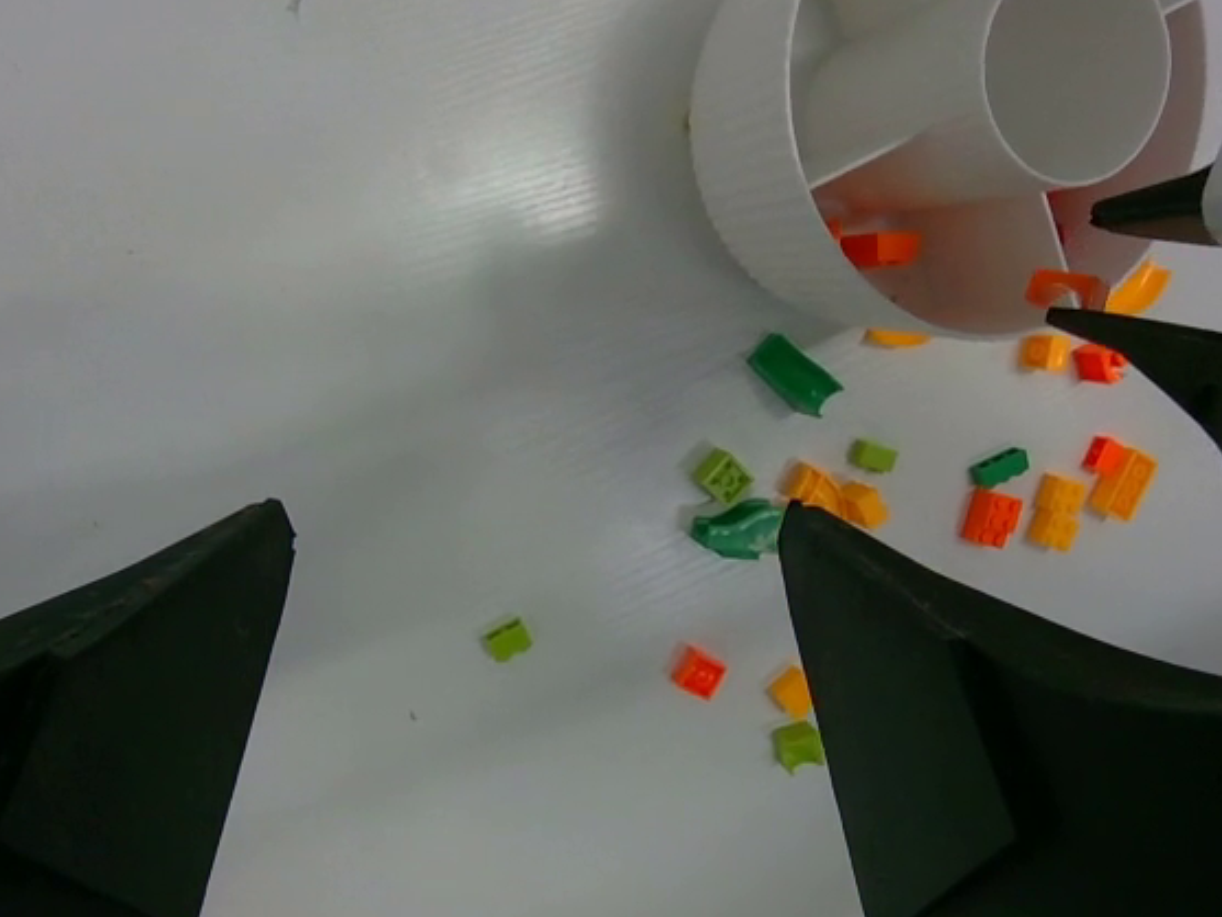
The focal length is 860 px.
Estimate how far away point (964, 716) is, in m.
0.08
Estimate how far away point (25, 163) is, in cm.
27.1
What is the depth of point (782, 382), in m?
0.34
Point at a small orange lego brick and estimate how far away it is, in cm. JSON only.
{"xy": [992, 514], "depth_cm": 37.4}
